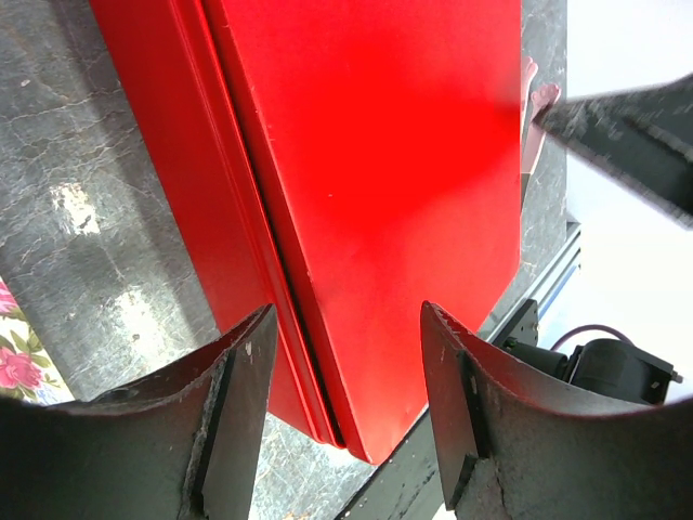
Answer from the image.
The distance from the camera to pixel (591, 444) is 47 mm.
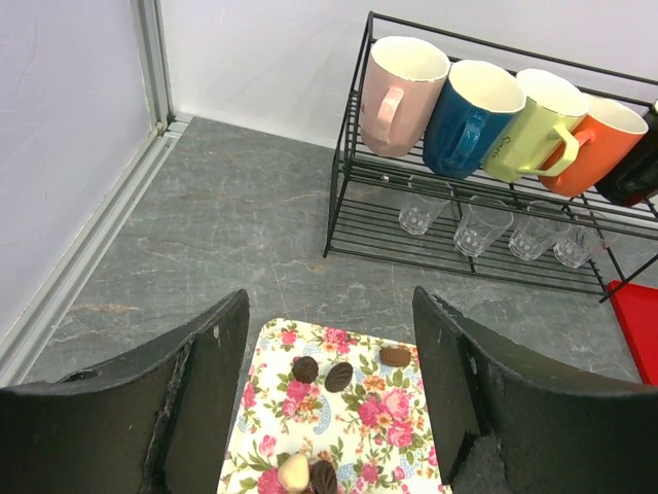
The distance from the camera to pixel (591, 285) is 613 mm.
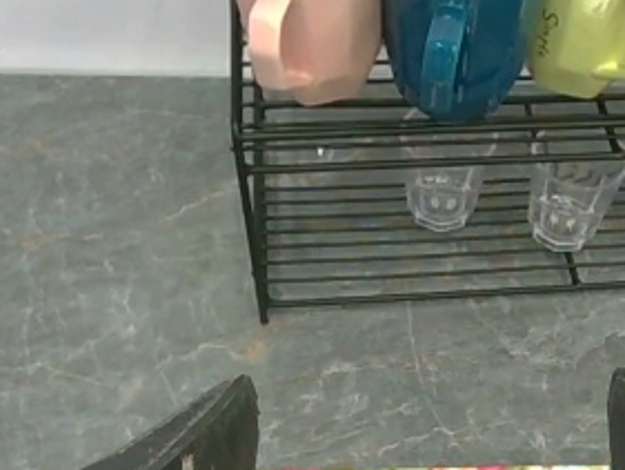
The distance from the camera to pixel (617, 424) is 135 mm.
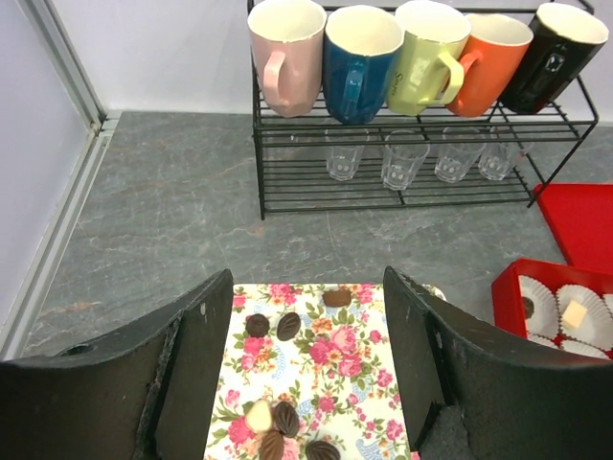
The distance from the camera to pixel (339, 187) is 593 mm.
